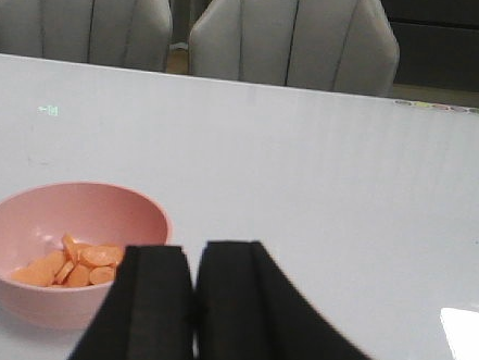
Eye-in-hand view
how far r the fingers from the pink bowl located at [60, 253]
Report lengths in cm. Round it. Roughly 32 centimeters.
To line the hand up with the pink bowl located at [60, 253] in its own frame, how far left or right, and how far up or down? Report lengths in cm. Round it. Left: 10 centimeters and down: 16 centimeters.
